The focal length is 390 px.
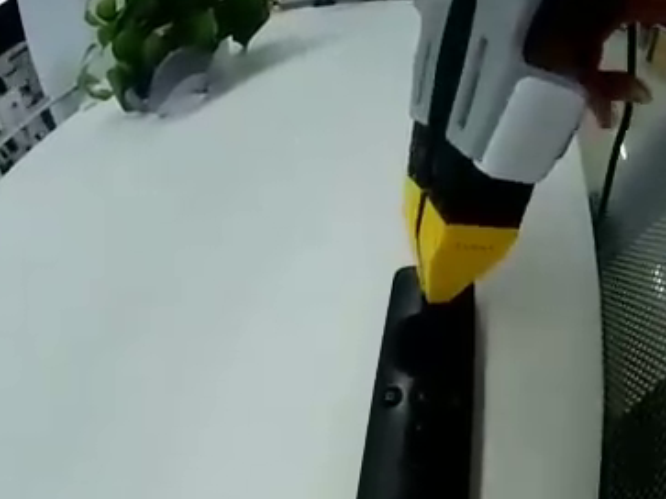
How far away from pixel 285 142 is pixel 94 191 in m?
0.223

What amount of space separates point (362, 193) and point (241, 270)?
0.297ft

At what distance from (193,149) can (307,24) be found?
0.713 metres

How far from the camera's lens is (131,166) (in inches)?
15.20

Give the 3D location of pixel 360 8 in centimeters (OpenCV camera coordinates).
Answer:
(4.2, -77.3, 106.2)

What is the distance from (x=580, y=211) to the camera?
208 millimetres

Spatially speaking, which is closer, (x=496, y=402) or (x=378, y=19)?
(x=496, y=402)

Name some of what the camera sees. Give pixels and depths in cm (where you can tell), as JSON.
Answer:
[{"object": "potted green plant", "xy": [180, 4]}, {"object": "white table", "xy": [134, 343], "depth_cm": 19.3}, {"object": "long black remote control", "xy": [419, 454], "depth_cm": 10.6}]

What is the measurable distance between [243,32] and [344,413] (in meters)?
0.613

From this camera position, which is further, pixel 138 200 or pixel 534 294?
pixel 138 200

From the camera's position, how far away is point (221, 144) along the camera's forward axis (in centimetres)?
36.0

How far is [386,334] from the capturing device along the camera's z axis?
15.9 cm

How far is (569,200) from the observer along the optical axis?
8.54 inches

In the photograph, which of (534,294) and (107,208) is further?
(107,208)

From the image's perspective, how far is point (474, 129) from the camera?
100mm

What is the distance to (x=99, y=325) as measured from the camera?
0.211 meters

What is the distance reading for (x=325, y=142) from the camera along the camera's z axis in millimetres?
316

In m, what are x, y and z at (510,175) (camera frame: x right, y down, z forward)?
(0.048, -0.023, 0.100)
